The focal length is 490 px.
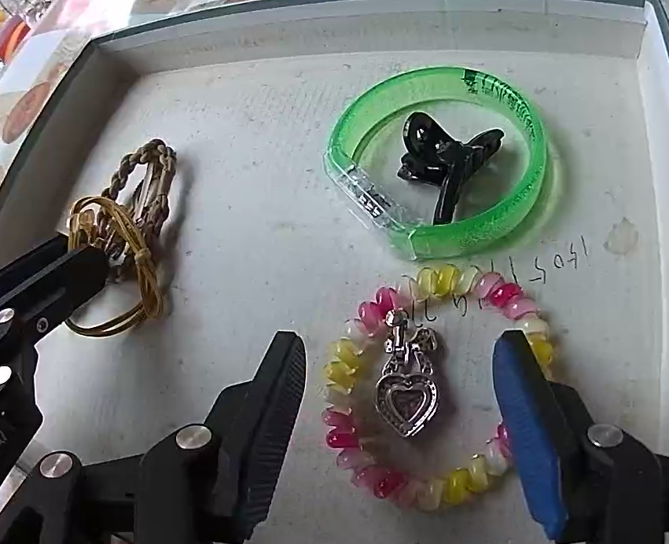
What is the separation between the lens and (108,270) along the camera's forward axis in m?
0.17

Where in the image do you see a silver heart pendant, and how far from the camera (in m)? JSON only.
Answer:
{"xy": [409, 396], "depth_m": 0.133}

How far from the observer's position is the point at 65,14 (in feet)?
1.09

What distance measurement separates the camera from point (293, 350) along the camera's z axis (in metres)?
0.11

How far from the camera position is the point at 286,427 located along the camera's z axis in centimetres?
10.3

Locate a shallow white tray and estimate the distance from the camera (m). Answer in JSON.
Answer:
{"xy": [660, 56], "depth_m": 0.128}

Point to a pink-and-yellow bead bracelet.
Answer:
(354,448)

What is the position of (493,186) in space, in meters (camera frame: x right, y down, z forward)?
(0.053, -0.028, 0.154)

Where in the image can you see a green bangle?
(520, 190)

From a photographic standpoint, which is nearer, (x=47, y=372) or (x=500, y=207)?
(x=500, y=207)

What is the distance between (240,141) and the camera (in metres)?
0.20

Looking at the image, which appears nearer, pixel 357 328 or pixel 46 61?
pixel 357 328

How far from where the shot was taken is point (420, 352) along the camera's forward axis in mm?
136

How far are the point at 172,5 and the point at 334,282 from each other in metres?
0.25

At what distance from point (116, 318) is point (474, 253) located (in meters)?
0.14

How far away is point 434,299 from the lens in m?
0.15

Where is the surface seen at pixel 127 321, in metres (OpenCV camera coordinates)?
(-0.081, 0.021, 0.177)

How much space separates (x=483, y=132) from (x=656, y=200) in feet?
0.22

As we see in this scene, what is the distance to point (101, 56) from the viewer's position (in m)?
0.24

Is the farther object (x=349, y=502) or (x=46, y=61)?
(x=46, y=61)

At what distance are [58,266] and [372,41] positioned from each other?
15.7 centimetres
